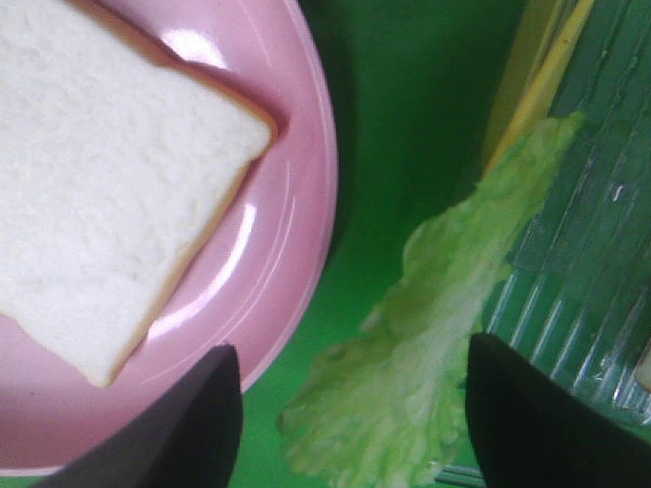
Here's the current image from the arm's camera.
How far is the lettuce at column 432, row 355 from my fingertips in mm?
35 mm
